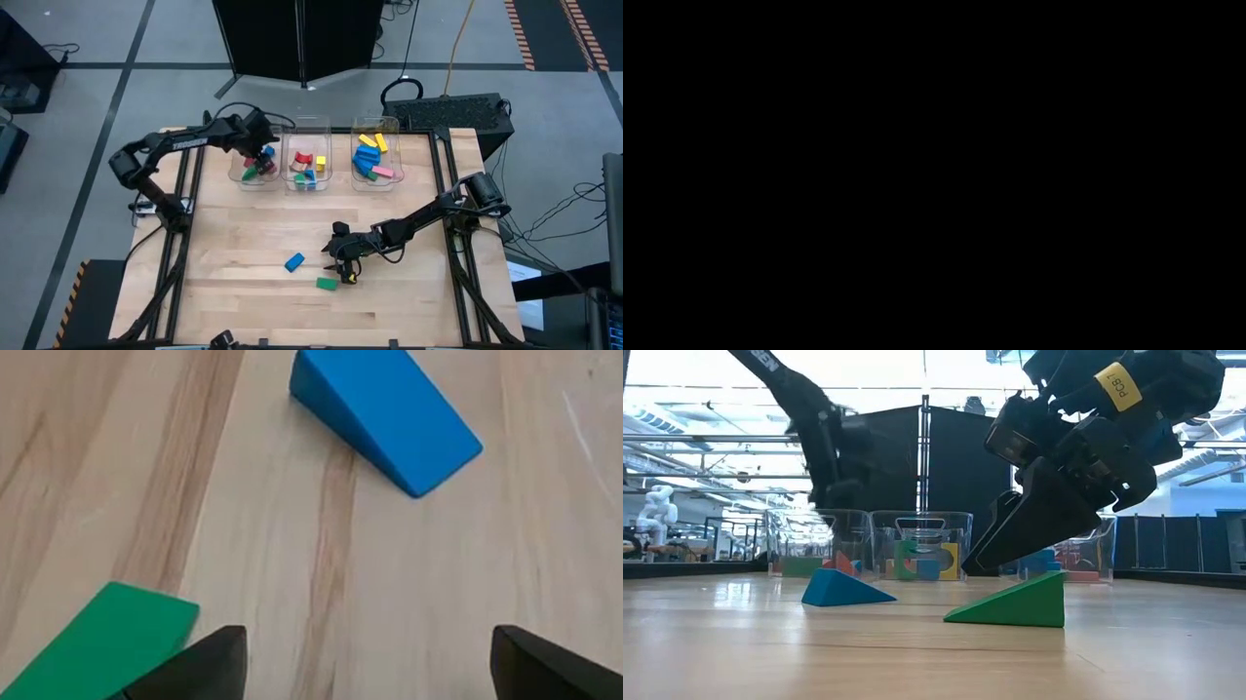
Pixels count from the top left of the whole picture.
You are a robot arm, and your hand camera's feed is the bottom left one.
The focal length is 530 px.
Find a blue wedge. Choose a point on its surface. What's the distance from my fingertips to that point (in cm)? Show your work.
Where the fingertips would meet: at (370, 644), depth ≈ 10.9 cm
Blue wedge: at (381, 397), depth ≈ 15.7 cm
Ahead = object depth - fingertip depth = 15.7 - 10.9 = 4.8 cm
Right of the fingertips ≈ 0.8 cm
Down from the fingertips ≈ -6.5 cm
Straight-line distance = √(ahead² + right² + down²) = √(4.8² + 0.8² + (-6.5)²) = 8.1 cm
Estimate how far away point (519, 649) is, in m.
0.093
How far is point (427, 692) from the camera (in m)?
0.129
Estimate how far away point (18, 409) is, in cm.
19.5
